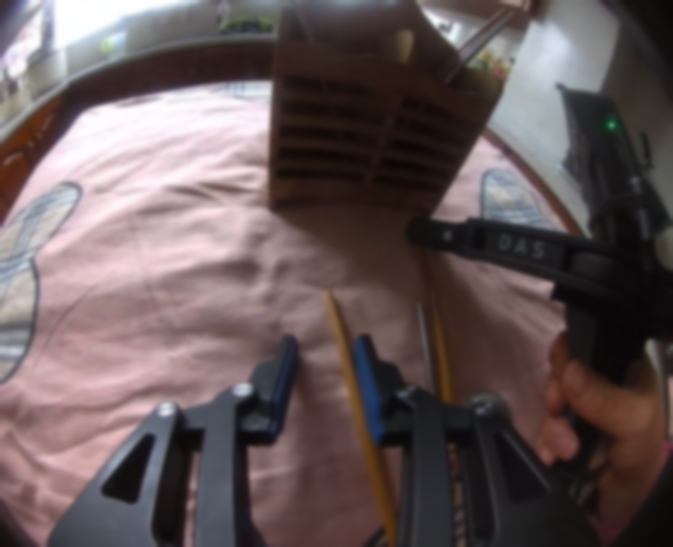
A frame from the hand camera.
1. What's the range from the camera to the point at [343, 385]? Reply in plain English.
It's about 4.6 in away.
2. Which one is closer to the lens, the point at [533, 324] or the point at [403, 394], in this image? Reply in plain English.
The point at [403, 394] is the nearer one.
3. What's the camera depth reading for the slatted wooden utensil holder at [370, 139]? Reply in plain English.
It's 5.6 in away.
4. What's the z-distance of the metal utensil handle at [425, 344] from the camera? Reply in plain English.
Depth: 5.2 in.
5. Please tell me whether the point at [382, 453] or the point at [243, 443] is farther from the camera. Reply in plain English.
The point at [382, 453] is the more distant one.
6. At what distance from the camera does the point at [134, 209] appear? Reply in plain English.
Close to 5.9 in.
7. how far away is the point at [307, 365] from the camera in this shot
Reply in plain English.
That's 4.7 in.
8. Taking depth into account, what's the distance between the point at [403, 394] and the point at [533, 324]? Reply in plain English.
Approximately 6.7 in.
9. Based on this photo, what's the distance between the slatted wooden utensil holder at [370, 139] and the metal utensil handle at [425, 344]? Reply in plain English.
Around 4.9 in.
